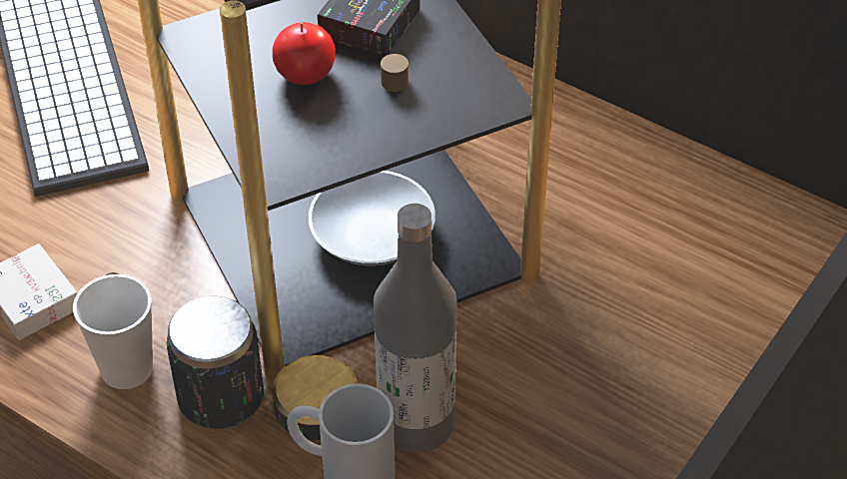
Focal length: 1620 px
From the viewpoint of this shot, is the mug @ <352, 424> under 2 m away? Yep
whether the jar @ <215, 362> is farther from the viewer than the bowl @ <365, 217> Nope
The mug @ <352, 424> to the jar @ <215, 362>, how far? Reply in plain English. They're about 0.14 m apart.
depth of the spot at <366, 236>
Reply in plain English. Somewhere near 1.76 m.
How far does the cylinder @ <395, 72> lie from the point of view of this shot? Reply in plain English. Approximately 1.56 m.
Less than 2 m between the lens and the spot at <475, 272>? Yep
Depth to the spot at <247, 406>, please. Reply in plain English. Estimated at 1.59 m.
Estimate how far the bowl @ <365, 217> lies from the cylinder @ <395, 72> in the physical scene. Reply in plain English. Around 0.26 m.
